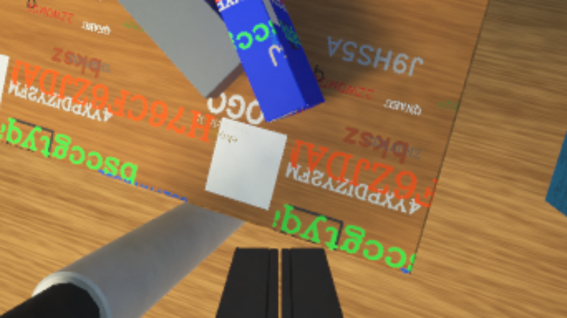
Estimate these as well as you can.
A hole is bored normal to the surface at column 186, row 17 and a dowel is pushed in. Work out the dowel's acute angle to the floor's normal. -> 0 deg
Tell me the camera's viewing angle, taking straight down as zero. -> 14 deg
